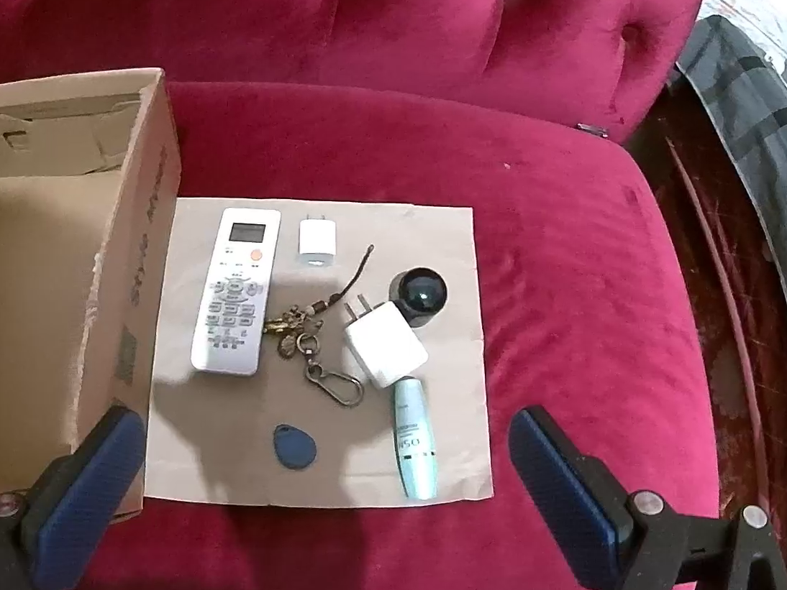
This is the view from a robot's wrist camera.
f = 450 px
Input: Suppose the image is rotated 180 degrees. Which of the white remote control or the blue teardrop key fob would end up nearer the top edge? Return JSON.
Output: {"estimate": "the blue teardrop key fob"}
Input: To pan the camera from the white remote control toward the pale teal tube, which way should it not turn, right or left? Return JSON.
Output: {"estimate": "left"}
Input: To tow the white remote control toward the nearer side edge of the picture, do you pull it right? Return JSON.
Output: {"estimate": "no"}
Input: Tapping the pale teal tube on its right side as the camera sees it: will that move the pale teal tube away from the blue teardrop key fob? Return JSON.
Output: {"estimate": "no"}
